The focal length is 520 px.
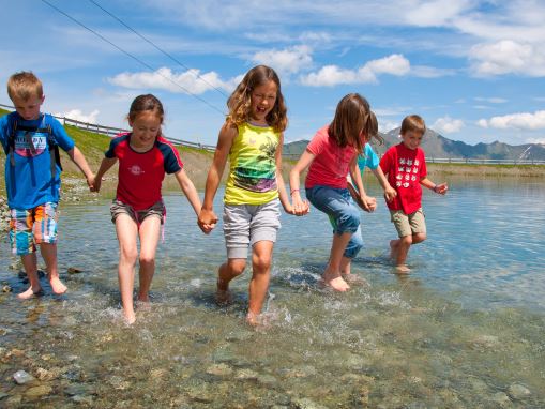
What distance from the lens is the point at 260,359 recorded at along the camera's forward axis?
4072 millimetres

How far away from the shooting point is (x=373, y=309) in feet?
17.7

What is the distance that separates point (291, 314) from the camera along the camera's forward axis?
5.28 metres

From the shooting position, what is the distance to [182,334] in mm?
4612

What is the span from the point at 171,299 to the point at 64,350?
1678mm

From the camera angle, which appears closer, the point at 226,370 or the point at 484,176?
the point at 226,370

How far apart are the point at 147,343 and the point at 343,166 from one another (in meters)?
3.21

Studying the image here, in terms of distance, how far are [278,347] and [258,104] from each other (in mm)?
2242

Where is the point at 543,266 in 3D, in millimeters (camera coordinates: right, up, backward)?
(4140, -941, -7825)

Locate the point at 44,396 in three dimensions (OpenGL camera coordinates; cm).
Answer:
(-144, -122, -340)

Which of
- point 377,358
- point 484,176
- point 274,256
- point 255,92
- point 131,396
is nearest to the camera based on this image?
point 131,396

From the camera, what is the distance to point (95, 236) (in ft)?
32.9

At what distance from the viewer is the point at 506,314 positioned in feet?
17.2

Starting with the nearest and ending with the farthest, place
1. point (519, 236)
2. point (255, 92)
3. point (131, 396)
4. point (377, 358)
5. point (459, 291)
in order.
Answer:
point (131, 396)
point (377, 358)
point (255, 92)
point (459, 291)
point (519, 236)

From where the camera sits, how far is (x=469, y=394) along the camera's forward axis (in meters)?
3.42

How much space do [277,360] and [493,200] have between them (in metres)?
20.8

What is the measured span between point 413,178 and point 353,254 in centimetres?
173

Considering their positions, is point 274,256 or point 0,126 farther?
point 274,256

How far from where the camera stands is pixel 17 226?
558cm

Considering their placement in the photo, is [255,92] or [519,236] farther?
[519,236]

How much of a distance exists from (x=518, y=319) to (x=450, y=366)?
5.28ft

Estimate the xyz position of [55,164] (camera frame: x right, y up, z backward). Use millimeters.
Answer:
(-2343, 434, -5797)

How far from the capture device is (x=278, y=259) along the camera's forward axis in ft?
27.3
